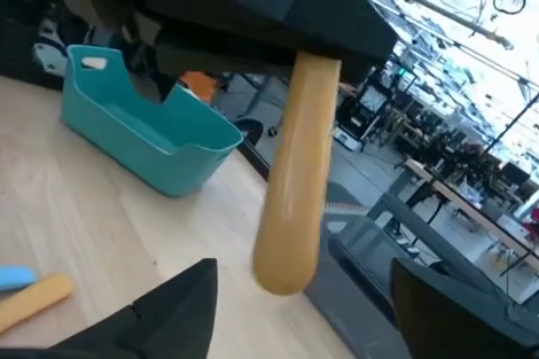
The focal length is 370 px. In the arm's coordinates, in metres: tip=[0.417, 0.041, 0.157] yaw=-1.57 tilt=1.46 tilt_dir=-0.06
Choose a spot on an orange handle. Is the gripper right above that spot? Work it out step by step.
Orange handle: pixel (286, 242)
Spot straight below the gripper: below the image
Offset right in the image ≈ -0.016 m
Offset up in the image ≈ -0.017 m (as if seen from straight overhead; perspective puts the point's pixel above the landing spot)
Image right, in the arm's axes = (cos(yaw), sin(yaw)) = (cos(-1.57), sin(-1.57)) = (0.001, -1.000)
Image up, in the arm's axes = (-sin(yaw), cos(yaw)) = (1.000, 0.001)
Move = offset right * image right + offset up * image up = -0.016 * (0.001, -1.000) + (-0.017) * (1.000, 0.001) = (-0.017, 0.016) m
Target = tip + move = (0.417, 0.041) + (-0.017, 0.016) = (0.400, 0.057) m
Length of the move = sqrt((-0.017)^2 + 0.016^2) = 0.023 m
Lined up (within 0.02 m)? 0.023 >= 0.02, so no
